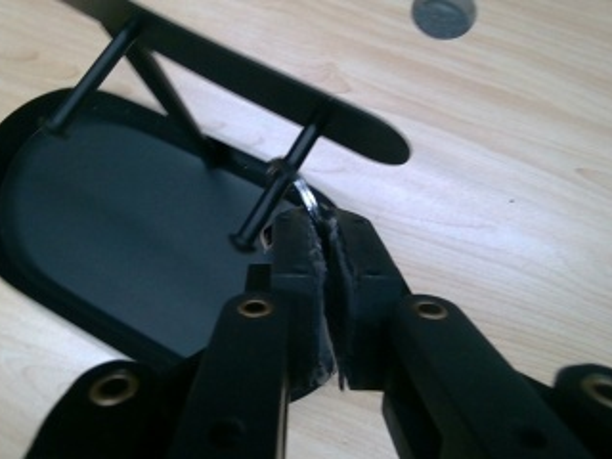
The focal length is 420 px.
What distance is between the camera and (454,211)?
0.981 feet

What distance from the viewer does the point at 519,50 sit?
12.61 inches

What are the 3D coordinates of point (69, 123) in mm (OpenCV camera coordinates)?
(-71, -32, 120)

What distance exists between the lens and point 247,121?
0.317 m

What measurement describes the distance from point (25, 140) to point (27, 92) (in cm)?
4.5

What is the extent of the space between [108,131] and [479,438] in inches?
13.21

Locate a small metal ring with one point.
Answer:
(306,197)

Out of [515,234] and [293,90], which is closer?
[293,90]

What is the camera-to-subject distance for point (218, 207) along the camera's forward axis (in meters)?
0.301

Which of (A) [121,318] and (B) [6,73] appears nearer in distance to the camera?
(A) [121,318]

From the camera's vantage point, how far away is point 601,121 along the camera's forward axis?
0.308 metres

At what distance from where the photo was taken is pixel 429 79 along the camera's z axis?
318mm

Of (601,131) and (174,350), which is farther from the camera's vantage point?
(601,131)

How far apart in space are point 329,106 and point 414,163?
0.709ft

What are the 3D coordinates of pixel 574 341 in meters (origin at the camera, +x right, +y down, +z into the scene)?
(0.176, 0.073, 0.281)

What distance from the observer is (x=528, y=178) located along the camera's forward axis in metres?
0.302

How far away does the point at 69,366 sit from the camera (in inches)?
11.32

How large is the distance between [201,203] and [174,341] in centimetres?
10.0
